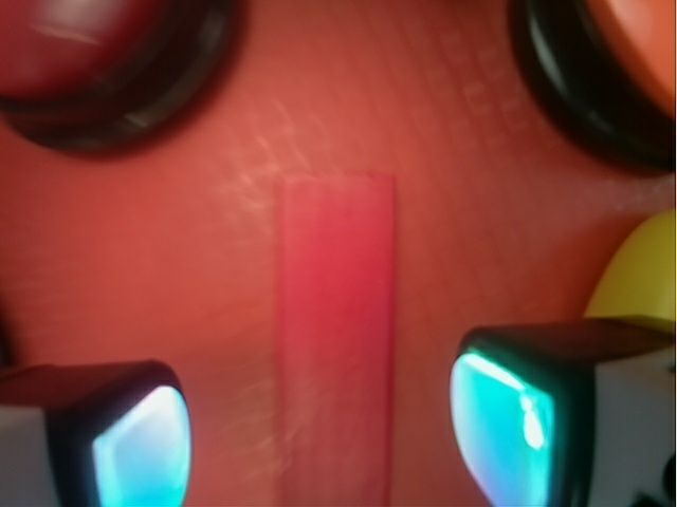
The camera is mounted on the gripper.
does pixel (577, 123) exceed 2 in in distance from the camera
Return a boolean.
True
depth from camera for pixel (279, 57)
Roughly 0.10 m.
